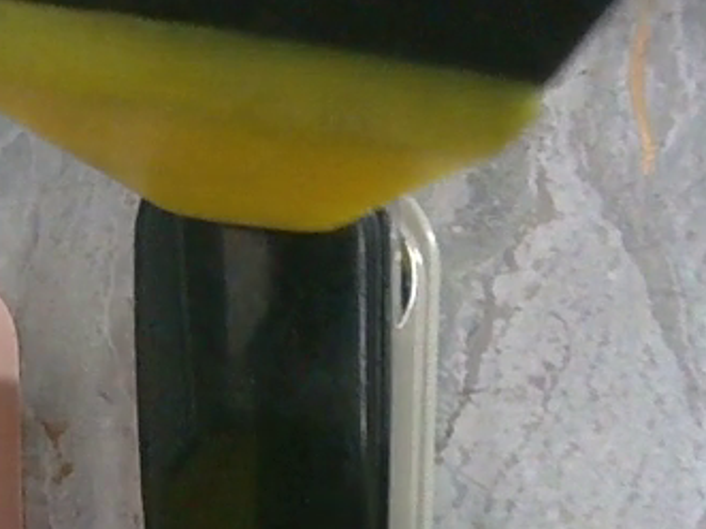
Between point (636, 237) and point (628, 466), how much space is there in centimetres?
4.0

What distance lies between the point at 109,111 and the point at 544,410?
11.4cm

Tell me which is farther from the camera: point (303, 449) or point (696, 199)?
point (696, 199)

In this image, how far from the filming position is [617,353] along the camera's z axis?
0.147 metres

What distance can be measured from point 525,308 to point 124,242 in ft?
0.245

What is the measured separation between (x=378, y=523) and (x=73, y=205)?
9.8 centimetres

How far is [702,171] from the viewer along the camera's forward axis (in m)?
0.151

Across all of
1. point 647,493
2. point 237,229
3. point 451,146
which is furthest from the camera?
point 647,493

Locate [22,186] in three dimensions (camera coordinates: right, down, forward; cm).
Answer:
(-6.3, -1.4, 16.0)

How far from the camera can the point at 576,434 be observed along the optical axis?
0.476ft

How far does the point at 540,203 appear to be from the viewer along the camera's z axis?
152 mm

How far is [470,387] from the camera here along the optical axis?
0.485 feet

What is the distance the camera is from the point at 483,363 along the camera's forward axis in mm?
148

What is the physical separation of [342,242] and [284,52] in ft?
0.131

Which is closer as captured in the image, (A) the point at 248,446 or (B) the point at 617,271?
(A) the point at 248,446

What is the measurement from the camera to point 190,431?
87mm

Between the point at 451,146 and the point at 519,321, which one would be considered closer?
the point at 451,146

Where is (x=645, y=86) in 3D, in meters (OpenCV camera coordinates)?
(0.052, -0.032, 0.154)

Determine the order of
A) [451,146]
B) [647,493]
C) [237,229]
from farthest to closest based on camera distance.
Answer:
1. [647,493]
2. [237,229]
3. [451,146]

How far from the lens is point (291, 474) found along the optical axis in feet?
0.284

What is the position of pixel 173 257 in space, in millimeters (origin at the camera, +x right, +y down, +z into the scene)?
(-18, -1, 87)

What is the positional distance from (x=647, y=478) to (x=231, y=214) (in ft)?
0.339

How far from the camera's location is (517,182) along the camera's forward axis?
15.3 centimetres
